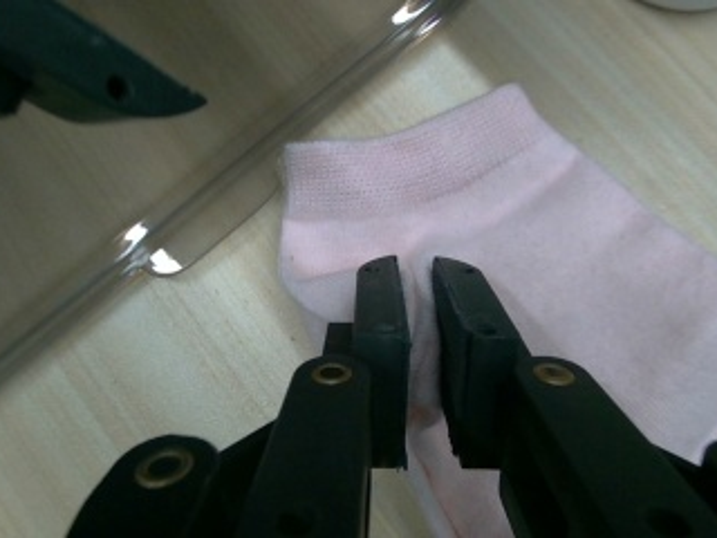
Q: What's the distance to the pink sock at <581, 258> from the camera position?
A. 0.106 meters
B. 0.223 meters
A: A
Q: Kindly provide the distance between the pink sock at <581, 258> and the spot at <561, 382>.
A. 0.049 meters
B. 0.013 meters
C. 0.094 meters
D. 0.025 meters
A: A
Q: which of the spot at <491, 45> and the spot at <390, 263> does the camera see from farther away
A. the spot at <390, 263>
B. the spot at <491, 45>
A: B
